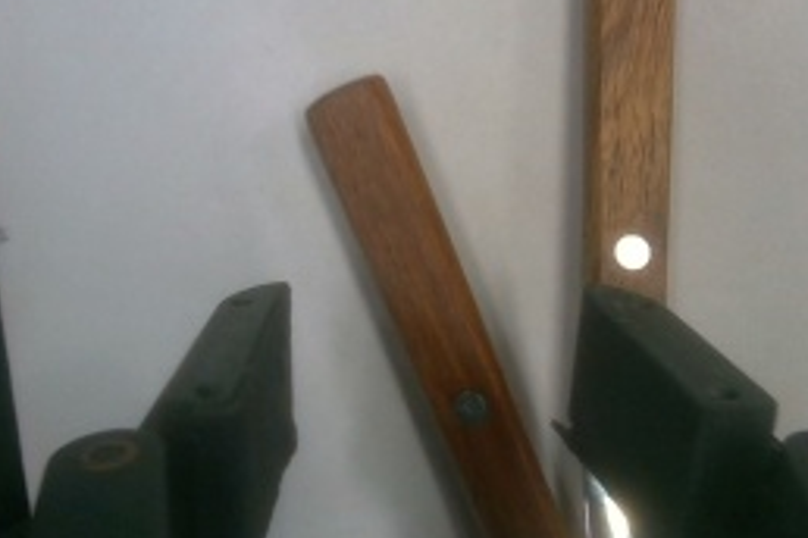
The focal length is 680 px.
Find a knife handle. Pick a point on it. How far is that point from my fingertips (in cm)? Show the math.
Where the fingertips would meet: at (425, 340), depth ≈ 11.2 cm
Knife handle: at (355, 123), depth ≈ 12.2 cm
Forward = object depth − fingertip depth = 12.2 − 11.2 = 1.0 cm
Right of the fingertips ≈ -1.2 cm
Down from the fingertips ≈ -3.8 cm
Total distance = √(forward² + right² + down²) = √(1.0² + (-1.2)² + (-3.8)²) = 4.1 cm
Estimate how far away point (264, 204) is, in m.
0.132
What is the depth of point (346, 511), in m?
0.126
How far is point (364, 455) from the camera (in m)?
0.127
